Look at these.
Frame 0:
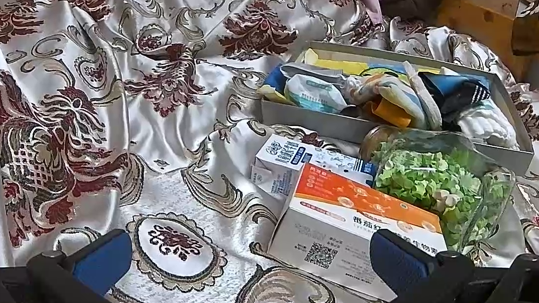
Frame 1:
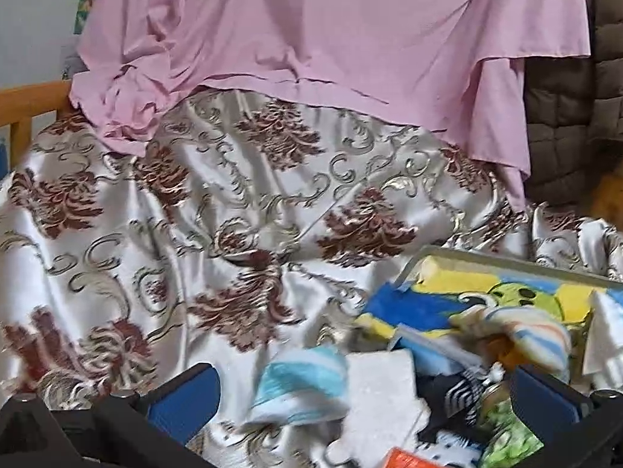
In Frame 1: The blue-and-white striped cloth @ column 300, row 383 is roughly 2.6 in across.
